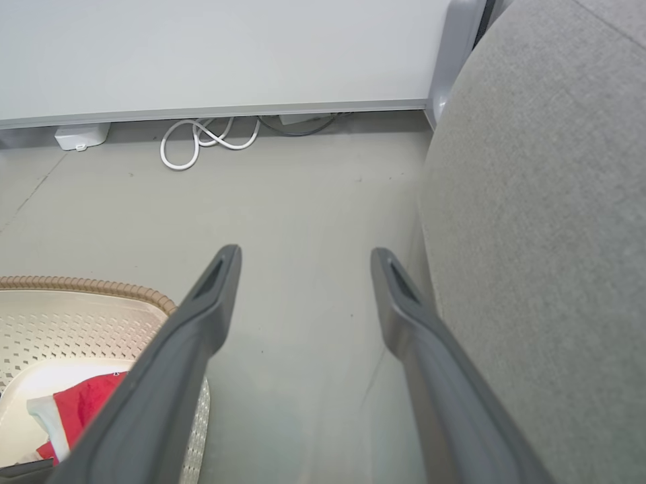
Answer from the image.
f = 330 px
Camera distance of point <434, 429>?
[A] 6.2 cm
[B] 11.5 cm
A
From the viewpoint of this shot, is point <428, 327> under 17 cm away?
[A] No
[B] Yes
B
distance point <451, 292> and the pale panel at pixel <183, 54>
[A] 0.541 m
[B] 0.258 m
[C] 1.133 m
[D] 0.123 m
A
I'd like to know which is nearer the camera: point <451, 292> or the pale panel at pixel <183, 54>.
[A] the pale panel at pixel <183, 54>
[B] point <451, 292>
B
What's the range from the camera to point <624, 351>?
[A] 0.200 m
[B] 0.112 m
B
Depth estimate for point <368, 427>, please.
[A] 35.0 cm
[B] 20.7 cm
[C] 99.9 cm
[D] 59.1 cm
A
